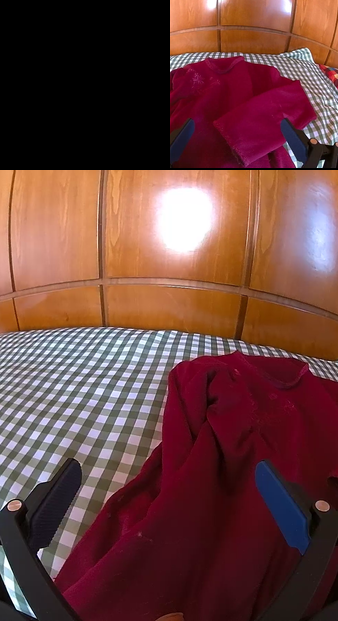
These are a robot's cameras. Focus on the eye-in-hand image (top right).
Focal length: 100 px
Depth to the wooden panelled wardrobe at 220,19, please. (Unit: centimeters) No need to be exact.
41
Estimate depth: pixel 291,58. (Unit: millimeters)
560
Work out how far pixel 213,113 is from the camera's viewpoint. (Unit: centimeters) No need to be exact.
18
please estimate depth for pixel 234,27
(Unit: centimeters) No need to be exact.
44
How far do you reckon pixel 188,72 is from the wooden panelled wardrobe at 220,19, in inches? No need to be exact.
13
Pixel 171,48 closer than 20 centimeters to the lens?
no
